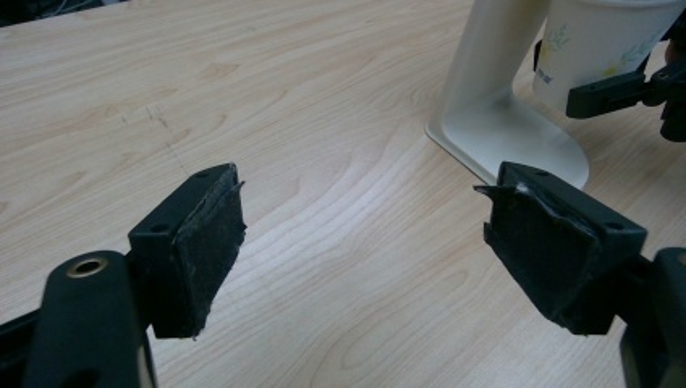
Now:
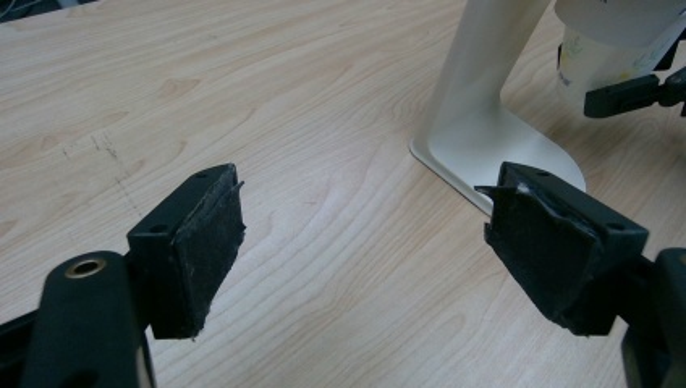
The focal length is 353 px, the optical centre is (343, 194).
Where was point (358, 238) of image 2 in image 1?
[374, 202]
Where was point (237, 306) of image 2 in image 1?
[266, 250]
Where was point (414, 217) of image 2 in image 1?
[426, 188]
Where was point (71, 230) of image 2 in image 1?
[129, 181]
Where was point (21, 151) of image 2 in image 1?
[89, 117]
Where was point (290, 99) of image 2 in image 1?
[318, 84]
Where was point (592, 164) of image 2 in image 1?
[598, 151]
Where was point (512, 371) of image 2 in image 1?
[507, 319]
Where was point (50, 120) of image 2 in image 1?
[112, 93]
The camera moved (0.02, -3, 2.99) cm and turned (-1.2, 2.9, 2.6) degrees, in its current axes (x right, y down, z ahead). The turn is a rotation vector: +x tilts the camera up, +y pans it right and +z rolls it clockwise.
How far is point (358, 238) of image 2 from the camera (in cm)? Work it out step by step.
In image 1: (374, 202)
Lens distortion: small
Corrected for the turn = (374, 202) rotated by (1.2, -2.9, -2.6) degrees = (356, 194)
Parallax in y = 194 − 238 = -44 px
Pixels from centre = 194 − 194 = 0 px
Depth = (focal length × move down − pixels from centre × move ahead) ÷ parallax = (353 × (-3) − 0 × 2.99) ÷ (-44) = (-1059 − 0) ÷ (-44) = -1059 ÷ (-44) = 24.1 cm
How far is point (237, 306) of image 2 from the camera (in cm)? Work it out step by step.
In image 1: (266, 250)
Lens distortion: small
Corrected for the turn = (266, 250) rotated by (1.2, -2.9, -2.6) degrees = (250, 247)
Parallax in y = 247 − 306 = -59 px
Pixels from centre = 247 − 194 = 53 px
Depth = (focal length × move down − pixels from centre × move ahead) ÷ parallax = (353 × (-3) − 53 × 2.99) ÷ (-59) = (-1059 − 158.47) ÷ (-59) = -1217.47 ÷ (-59) = 20.6 cm
